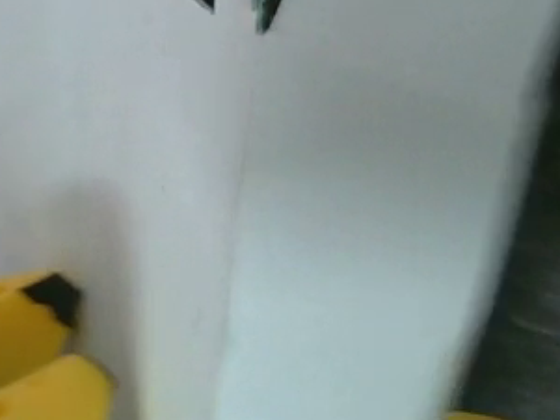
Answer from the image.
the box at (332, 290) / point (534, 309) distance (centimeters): 3.9
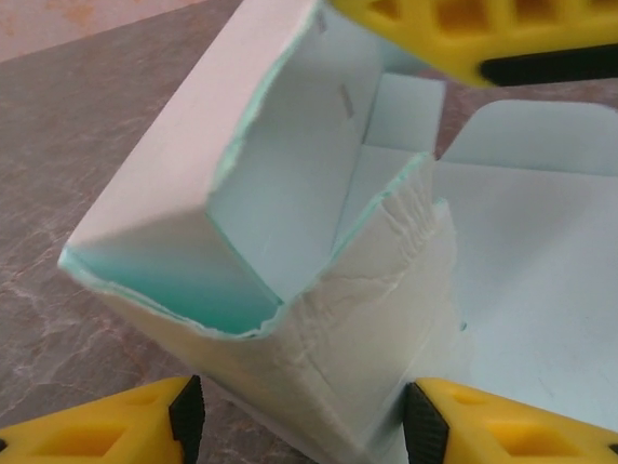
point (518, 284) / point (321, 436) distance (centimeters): 13.5
